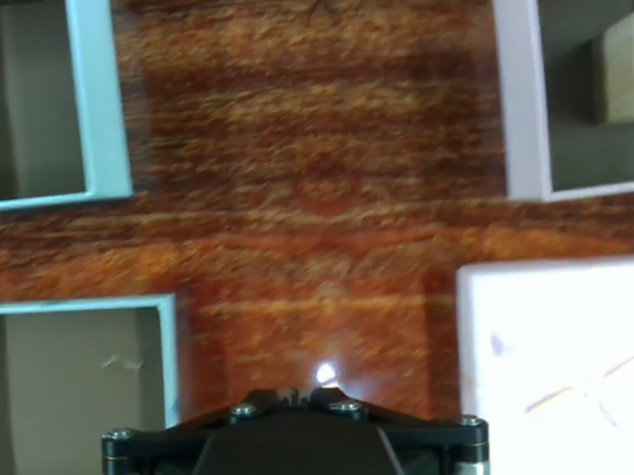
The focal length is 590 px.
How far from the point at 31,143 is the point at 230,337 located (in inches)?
7.92

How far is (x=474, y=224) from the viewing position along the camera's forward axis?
0.429m

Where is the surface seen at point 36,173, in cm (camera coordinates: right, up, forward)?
(-20.3, 4.6, 42.8)

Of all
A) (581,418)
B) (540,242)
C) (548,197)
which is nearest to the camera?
(548,197)

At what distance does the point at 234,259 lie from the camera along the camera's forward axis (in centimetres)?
43.3

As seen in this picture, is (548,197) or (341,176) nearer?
(548,197)

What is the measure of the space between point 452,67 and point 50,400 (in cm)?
37.8

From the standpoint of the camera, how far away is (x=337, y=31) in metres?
0.423

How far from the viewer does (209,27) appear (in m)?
0.424

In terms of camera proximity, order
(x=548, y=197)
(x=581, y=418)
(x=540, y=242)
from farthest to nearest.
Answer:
(x=540, y=242) > (x=581, y=418) > (x=548, y=197)

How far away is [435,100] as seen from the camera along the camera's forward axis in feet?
1.393

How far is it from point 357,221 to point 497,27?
6.47 inches

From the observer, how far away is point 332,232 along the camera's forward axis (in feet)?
1.415

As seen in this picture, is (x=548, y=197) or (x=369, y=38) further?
(x=369, y=38)

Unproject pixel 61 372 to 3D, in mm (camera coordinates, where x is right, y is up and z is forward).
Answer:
(-189, -100, 437)

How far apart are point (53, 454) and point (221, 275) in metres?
0.185

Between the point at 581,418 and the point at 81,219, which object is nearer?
the point at 581,418

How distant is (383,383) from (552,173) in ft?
0.628

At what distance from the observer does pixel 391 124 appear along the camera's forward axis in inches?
16.77

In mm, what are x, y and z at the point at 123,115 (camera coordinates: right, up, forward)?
(-139, 88, 428)

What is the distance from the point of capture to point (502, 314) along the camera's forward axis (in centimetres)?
39.8

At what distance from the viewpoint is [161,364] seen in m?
0.435

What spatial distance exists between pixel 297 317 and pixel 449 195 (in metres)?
0.140
